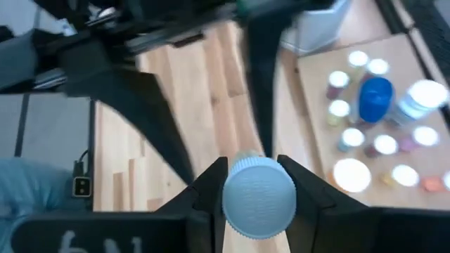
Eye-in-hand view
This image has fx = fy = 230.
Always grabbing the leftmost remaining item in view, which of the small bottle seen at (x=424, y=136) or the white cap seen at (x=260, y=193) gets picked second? The small bottle
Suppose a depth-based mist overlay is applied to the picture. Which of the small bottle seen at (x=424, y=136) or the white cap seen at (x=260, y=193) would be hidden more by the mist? The small bottle
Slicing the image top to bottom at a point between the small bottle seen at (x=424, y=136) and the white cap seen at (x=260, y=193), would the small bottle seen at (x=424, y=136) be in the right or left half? Right
